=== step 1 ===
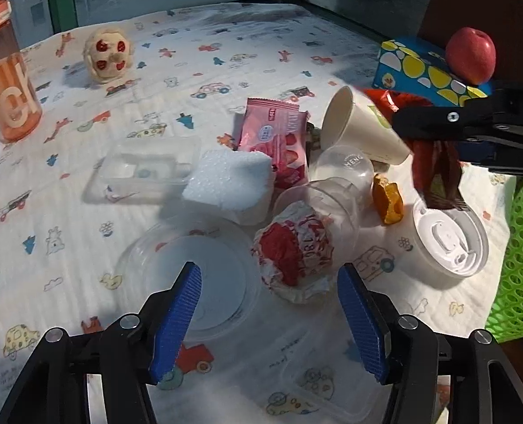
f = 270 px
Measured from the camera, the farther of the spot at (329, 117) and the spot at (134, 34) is the spot at (134, 34).
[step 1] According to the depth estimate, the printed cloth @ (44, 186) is 22.1 cm from the camera.
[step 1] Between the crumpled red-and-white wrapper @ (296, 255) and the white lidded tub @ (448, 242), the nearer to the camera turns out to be the crumpled red-and-white wrapper.
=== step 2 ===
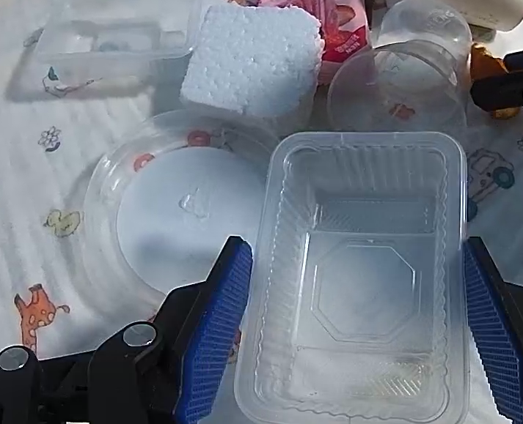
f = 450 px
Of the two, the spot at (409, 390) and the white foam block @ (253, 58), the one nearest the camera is the spot at (409, 390).
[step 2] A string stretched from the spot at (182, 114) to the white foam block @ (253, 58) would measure 4.7 cm.
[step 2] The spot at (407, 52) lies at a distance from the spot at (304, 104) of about 5.4 cm.
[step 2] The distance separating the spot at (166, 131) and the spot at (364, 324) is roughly 13.6 cm.
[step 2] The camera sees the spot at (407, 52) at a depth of 19.1 cm.
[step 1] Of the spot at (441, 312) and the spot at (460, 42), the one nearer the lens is the spot at (441, 312).
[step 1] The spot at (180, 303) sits 8.9 cm from the camera.
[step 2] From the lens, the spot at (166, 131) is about 21.9 cm away.
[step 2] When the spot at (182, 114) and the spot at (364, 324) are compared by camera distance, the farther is the spot at (182, 114).
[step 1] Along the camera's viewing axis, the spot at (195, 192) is 20.4 cm out.
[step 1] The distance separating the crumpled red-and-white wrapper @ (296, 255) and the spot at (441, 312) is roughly 14.4 cm.
